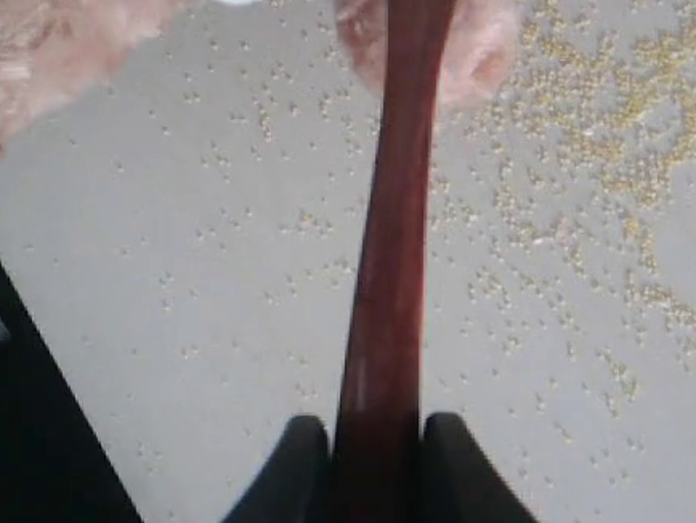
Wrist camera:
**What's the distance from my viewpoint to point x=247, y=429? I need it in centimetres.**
about 31.7 centimetres

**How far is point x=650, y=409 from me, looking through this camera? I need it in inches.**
about 10.9 inches

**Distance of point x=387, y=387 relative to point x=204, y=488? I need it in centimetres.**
about 23.7 centimetres

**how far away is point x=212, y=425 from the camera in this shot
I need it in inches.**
about 12.6 inches

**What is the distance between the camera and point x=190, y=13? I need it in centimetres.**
about 30.6 centimetres

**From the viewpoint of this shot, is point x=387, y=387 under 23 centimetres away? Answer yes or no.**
yes

